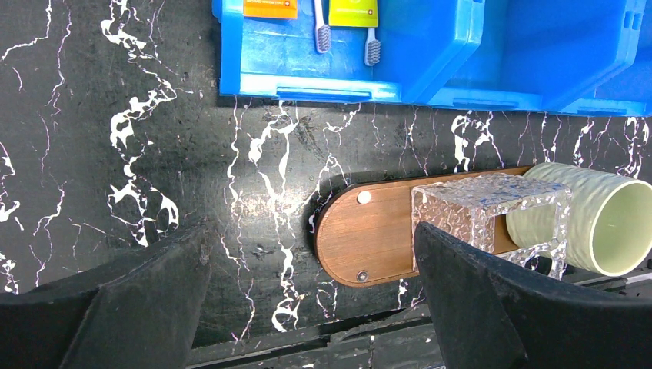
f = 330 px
Tell me if pixel (244, 35) is beyond 54 cm from the camera. (yes/no)
No
Pixel (470, 311) is how far from pixel (243, 125) in cm? Reply in plain English.
23.9 cm
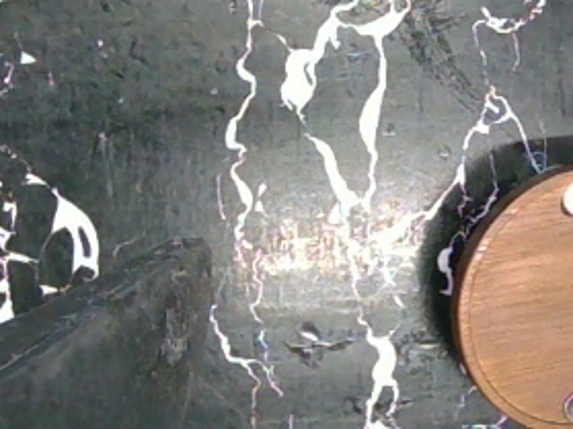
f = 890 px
Tell me if pixel (91, 230) is beyond 15 cm from the camera. (yes/no)
Yes
Pixel (46, 315) is how far from pixel (284, 136) in cm? Reply in plain English.
20.2 cm
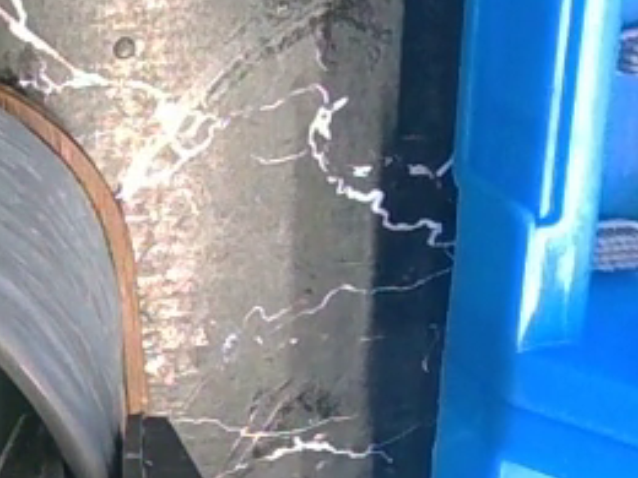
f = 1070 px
Tell me if pixel (77, 366) is beyond 30 cm from the camera. (yes/no)
No
Pixel (467, 57) is how far from pixel (177, 386) in cm? Reply in plain English.
10.4 cm
